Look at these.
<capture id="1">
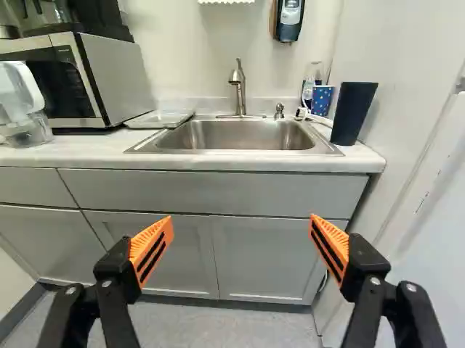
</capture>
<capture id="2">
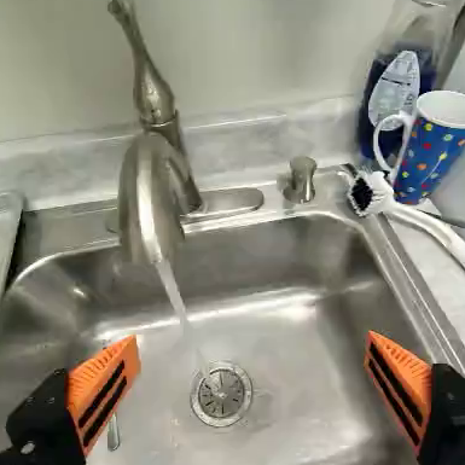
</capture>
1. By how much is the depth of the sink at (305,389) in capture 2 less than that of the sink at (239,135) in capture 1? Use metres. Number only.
0.363
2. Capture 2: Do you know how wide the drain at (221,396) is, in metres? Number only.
0.107
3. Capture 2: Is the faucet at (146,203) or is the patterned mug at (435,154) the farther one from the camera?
patterned mug
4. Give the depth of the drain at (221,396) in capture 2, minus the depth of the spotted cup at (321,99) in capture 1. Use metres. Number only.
-0.235
